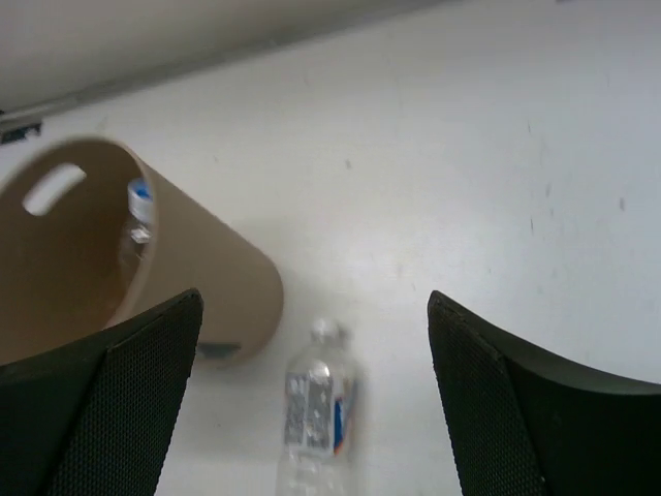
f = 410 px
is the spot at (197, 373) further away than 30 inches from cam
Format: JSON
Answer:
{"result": false}
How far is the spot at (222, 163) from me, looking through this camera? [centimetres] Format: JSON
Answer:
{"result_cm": 60.5}
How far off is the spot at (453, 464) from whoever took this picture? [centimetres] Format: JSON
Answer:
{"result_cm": 39.8}
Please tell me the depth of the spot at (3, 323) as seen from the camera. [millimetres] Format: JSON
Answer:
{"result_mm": 329}
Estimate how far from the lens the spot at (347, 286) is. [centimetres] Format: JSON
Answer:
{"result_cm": 48.6}
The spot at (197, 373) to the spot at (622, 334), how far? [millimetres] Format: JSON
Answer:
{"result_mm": 474}
